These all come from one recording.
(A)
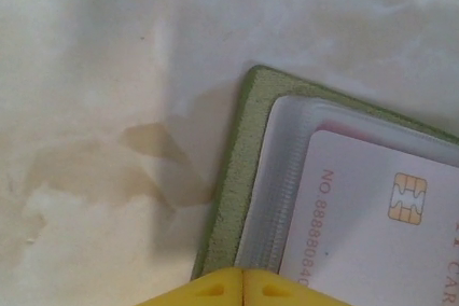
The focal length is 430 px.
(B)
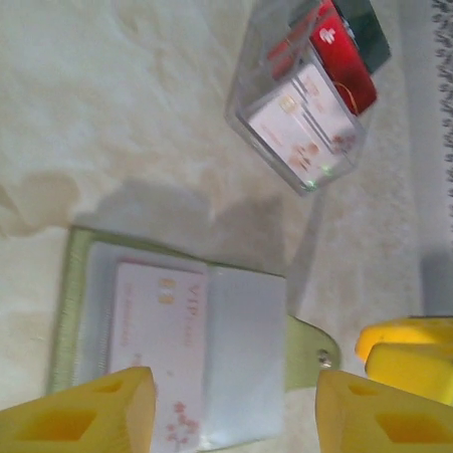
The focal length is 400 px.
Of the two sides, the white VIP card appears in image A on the right.
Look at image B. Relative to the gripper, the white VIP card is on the left.
